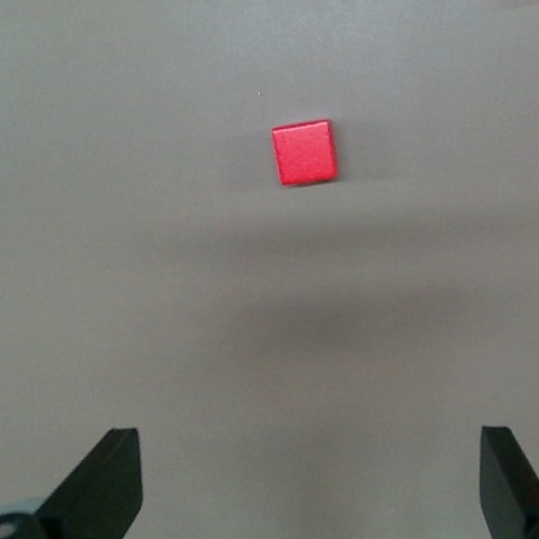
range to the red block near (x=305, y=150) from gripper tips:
0.352 metres
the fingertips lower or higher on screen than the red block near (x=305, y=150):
lower
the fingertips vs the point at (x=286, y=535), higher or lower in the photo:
higher
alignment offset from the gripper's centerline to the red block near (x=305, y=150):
0.027 metres to the left, 0.095 metres up
